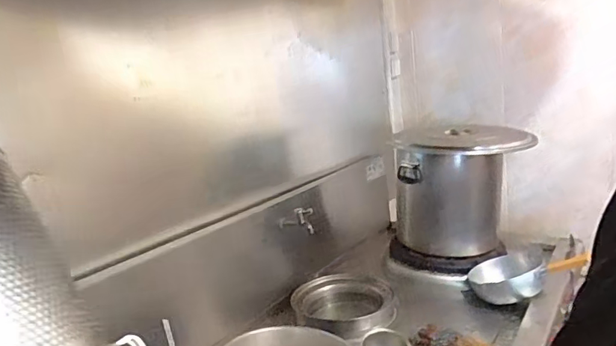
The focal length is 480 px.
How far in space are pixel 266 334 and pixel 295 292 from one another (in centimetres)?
41.3

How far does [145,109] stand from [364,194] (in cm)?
96.3

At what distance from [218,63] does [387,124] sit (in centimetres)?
112.9

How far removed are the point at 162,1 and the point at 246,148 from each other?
689mm

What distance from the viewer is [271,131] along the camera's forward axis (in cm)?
202.8

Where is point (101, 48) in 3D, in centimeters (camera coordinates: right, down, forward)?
(-59.3, -35.8, 139.2)

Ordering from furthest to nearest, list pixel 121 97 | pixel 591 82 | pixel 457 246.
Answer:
pixel 591 82, pixel 457 246, pixel 121 97

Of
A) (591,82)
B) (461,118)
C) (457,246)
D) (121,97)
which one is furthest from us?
(461,118)

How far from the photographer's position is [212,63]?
1.60m

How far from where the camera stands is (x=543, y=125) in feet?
6.92

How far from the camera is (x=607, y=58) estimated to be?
1.99 meters

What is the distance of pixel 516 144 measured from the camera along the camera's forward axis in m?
1.44

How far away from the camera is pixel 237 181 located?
2059 mm

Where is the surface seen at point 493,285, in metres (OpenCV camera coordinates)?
(0.545, 0.331, 1.419)

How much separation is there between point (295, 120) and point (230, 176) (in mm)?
365

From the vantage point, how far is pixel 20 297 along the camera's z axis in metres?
0.29

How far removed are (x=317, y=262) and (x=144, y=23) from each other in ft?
3.53

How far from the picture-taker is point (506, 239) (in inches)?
74.94

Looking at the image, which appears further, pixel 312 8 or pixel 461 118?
pixel 461 118

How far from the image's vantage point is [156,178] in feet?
6.05

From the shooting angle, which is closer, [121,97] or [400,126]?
[121,97]

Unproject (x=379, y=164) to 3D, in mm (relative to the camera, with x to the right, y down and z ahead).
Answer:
(311, -38, 2107)
